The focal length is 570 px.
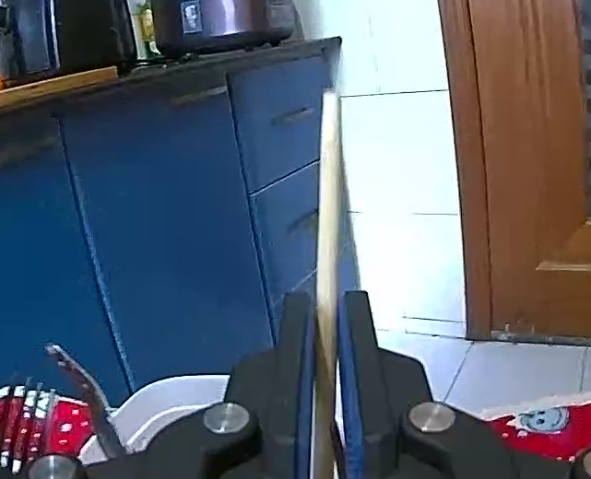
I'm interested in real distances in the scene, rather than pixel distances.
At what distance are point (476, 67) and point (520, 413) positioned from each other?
3.247 ft

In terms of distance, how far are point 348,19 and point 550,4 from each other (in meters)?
0.48

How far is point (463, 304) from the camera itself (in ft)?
4.61

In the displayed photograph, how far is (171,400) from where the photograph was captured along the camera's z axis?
304mm

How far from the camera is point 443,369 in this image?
1.32 m

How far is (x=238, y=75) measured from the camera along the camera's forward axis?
40.06 inches

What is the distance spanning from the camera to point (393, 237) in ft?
4.69

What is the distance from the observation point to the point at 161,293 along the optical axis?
89.8 cm

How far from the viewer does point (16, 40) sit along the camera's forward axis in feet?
2.88

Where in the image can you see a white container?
(171, 405)

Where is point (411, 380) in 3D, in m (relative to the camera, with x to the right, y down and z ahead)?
(0.020, 0.026, 0.098)

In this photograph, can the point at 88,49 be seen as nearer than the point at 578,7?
Yes

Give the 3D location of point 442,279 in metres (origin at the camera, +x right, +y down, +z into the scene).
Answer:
(0.371, 0.107, 1.409)

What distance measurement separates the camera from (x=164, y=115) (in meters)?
0.87

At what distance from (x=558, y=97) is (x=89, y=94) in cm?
92.7

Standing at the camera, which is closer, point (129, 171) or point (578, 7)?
point (129, 171)

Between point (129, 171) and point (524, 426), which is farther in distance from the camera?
point (129, 171)

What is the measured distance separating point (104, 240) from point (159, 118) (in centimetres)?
21.5
